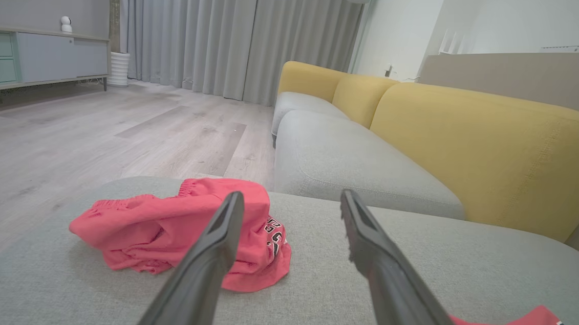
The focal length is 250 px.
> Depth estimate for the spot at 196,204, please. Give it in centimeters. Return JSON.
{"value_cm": 24.5}
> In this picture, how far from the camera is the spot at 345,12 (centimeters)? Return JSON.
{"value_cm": 348.8}
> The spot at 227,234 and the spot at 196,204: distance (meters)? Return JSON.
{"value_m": 0.180}
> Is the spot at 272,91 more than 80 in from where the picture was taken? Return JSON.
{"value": true}
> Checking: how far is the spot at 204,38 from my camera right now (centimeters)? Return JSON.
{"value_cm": 348.9}
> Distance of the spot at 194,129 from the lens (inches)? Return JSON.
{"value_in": 78.4}
